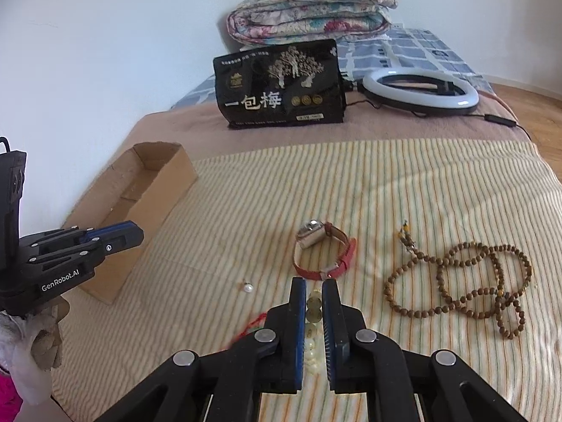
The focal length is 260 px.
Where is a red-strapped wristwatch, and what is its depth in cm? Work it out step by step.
Pixel: (315, 230)
Endpoints: (295, 246), (352, 257)
Size in pixels = √((352 − 295)² + (257 − 246)²) = 58 px
Actual size ≈ 5.9 cm
Depth = focal length × actual size ÷ size in pixels = 260 × 5.9 ÷ 58 = 26.4 cm
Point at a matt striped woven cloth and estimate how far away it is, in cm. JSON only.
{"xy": [230, 232], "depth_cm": 30.1}
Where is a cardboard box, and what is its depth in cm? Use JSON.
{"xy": [150, 169], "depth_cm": 43.3}
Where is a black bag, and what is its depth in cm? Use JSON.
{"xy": [284, 85], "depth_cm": 41.1}
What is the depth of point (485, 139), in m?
0.34
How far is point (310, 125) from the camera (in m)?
0.45
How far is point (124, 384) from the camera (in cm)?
18.7
